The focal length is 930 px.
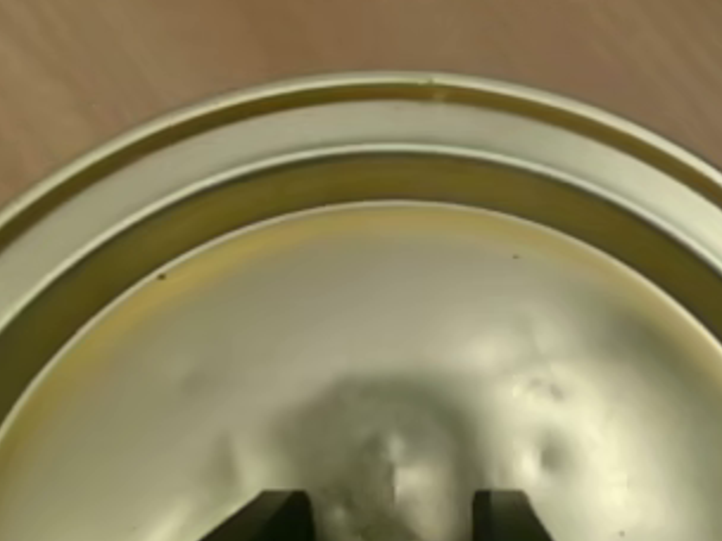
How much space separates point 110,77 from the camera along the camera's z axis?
329 mm

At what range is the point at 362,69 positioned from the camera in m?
0.32

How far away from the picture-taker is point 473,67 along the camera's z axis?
0.32 metres

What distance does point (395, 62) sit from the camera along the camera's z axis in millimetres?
322

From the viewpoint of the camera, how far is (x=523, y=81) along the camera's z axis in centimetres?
31.6

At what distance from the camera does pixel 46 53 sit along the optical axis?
13.13 inches

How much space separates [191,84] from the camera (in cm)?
32.5

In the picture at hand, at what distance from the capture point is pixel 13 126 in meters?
0.33

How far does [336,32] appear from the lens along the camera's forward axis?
0.33 metres
